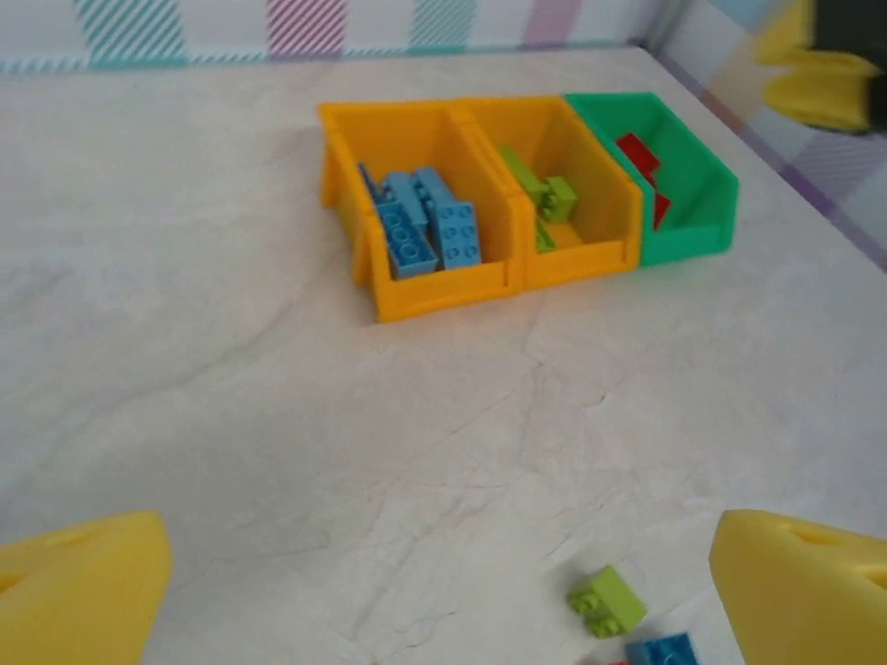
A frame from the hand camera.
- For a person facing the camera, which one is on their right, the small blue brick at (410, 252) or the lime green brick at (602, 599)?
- The small blue brick
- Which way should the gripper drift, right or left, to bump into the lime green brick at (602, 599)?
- Right
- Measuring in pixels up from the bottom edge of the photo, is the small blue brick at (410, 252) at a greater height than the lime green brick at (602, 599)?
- Yes
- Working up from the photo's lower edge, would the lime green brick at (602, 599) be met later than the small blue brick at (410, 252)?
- No
